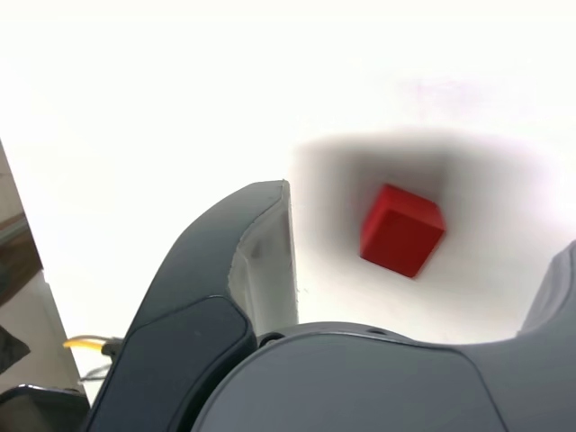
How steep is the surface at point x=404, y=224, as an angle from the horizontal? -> Approx. 4°.
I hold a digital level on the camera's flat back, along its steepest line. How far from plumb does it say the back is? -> Approx. 60°.
